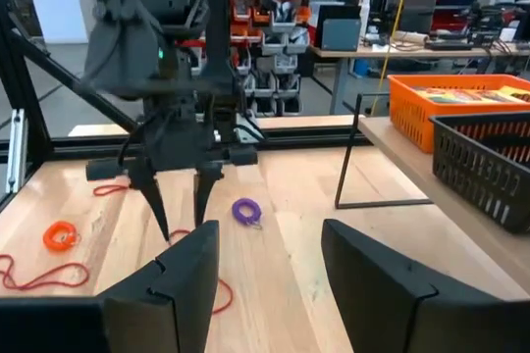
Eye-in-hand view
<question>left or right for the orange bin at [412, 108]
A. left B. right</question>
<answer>B. right</answer>
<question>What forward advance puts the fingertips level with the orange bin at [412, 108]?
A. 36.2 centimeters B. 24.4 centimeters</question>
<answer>B. 24.4 centimeters</answer>
